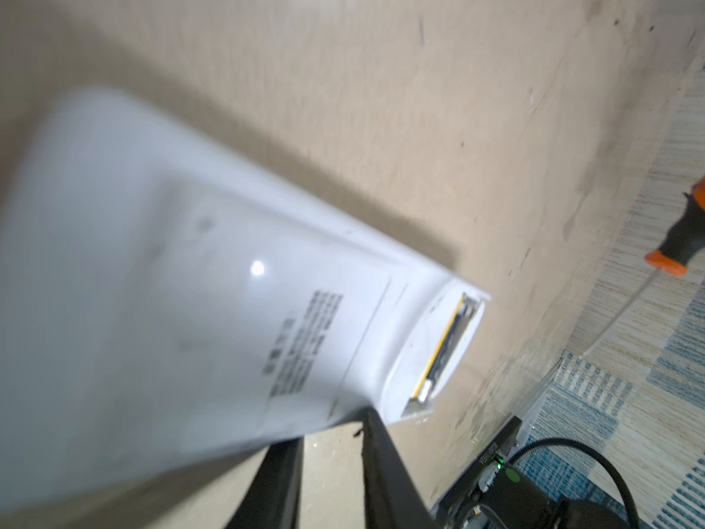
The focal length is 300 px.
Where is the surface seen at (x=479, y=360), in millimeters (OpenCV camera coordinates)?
(88, 62, 216)

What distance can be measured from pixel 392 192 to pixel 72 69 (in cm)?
7.1

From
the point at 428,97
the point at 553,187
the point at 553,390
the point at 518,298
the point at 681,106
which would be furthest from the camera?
the point at 553,390

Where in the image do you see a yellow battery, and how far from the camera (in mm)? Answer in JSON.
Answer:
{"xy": [442, 348], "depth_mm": 116}

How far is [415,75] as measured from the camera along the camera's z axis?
0.249 ft

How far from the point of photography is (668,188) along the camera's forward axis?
0.466 m

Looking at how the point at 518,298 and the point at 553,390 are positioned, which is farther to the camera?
the point at 553,390

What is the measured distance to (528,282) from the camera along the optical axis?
0.757 ft

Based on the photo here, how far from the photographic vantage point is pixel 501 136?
0.120 metres

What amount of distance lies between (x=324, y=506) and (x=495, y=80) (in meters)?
0.176

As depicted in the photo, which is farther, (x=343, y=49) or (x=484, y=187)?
(x=484, y=187)

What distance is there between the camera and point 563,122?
0.525 ft

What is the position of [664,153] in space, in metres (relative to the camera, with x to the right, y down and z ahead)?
(0.455, -0.153, 0.464)

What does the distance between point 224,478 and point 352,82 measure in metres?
0.105

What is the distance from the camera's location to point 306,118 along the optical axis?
0.197 ft

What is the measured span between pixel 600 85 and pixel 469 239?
0.135m

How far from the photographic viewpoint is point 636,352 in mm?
514

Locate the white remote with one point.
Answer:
[199, 297]

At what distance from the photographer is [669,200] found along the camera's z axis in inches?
18.36
